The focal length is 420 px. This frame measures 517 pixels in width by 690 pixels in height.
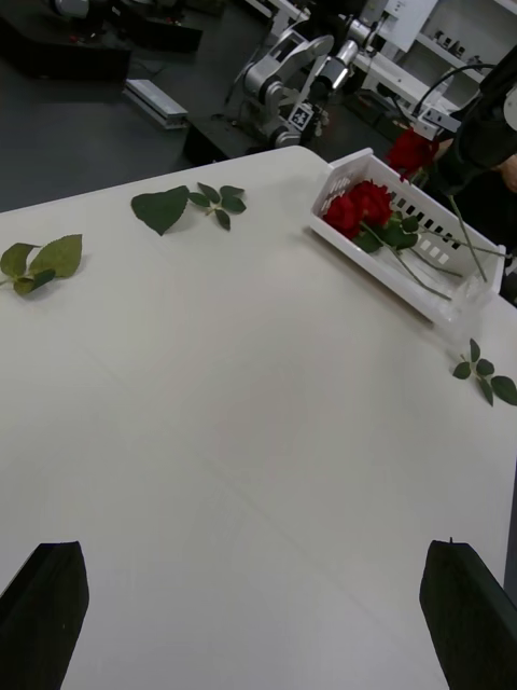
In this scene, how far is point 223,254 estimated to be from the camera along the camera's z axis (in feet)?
2.122

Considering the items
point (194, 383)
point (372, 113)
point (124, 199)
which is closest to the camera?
point (194, 383)

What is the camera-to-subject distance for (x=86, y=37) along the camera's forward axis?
2.417 metres

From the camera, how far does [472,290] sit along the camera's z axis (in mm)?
824

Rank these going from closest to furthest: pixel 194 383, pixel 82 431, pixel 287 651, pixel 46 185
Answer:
pixel 287 651 → pixel 82 431 → pixel 194 383 → pixel 46 185

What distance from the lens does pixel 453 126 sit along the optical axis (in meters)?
0.669

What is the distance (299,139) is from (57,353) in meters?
2.281

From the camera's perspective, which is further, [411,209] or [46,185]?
[46,185]

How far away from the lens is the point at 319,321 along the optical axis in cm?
64.1

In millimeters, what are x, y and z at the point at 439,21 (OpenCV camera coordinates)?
(2067, -3654, 4701)

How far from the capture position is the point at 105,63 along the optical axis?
2.476m

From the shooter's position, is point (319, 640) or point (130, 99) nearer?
point (319, 640)

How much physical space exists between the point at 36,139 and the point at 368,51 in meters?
2.329

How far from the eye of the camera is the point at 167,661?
0.302 meters

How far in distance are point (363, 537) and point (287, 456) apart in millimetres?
113

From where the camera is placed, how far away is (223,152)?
2220mm

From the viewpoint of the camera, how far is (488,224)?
4.007 feet

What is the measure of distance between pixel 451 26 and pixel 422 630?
19.925 ft

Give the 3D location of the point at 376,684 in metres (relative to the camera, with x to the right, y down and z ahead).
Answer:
(0.101, 0.285, 0.351)

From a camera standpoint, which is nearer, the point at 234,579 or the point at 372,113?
the point at 234,579

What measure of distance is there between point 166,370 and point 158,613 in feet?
0.759

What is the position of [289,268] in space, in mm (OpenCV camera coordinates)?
(55, -126, 701)

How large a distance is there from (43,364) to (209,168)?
54.9 cm
